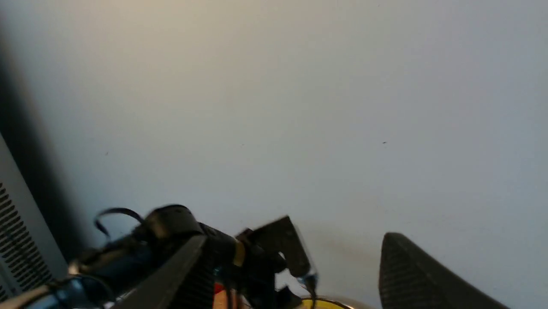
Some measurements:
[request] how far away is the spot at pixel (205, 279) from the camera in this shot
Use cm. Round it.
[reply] 11 centimeters.
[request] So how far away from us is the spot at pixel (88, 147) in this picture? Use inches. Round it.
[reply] 39 inches.
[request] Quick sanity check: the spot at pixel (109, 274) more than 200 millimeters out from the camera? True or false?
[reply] True.
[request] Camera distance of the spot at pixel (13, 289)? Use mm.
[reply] 971 millimeters.
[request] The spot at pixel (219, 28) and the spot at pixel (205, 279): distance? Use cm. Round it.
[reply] 57 centimeters.
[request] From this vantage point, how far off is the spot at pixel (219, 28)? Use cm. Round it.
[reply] 62 centimeters.
